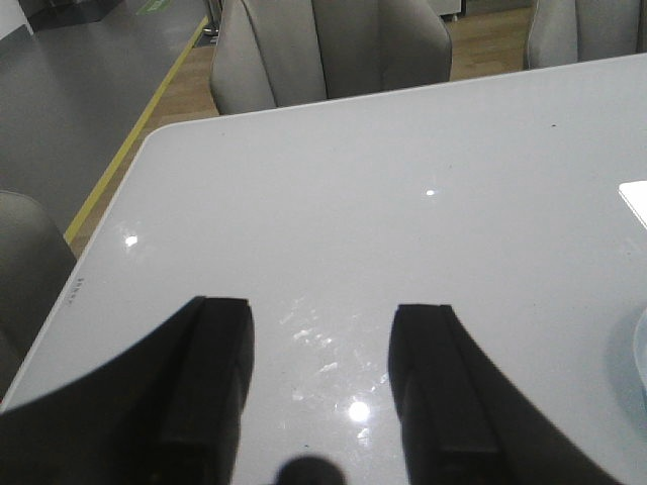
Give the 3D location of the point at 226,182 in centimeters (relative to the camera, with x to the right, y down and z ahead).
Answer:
(-13.8, -5.3, 70.3)

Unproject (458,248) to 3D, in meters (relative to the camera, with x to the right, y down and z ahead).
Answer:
(0.142, 0.030, 0.526)

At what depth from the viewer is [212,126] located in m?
0.843

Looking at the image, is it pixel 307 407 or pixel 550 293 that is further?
pixel 550 293

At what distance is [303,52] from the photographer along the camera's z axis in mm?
1063

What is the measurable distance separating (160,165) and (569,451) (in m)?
0.768

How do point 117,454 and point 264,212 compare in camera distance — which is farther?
point 264,212

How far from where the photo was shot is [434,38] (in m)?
0.972

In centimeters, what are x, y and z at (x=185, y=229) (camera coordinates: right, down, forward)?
(-17.7, 1.3, 63.3)

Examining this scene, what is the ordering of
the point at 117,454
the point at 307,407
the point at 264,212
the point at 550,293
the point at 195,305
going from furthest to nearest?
the point at 264,212 → the point at 550,293 → the point at 307,407 → the point at 195,305 → the point at 117,454

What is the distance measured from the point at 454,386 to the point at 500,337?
0.380 metres

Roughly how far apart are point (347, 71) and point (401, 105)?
335mm

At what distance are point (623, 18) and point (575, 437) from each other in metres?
0.871

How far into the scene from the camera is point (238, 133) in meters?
0.811

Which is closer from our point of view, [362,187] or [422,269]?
[422,269]

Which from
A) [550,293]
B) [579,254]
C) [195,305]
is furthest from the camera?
[579,254]

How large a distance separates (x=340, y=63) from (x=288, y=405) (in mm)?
831

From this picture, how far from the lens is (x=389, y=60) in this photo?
3.410ft

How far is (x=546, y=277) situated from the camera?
18.75 inches

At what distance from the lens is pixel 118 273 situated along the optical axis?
587mm

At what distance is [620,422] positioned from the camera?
362 millimetres

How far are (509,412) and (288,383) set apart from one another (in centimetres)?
37.7

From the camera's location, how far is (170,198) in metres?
0.695
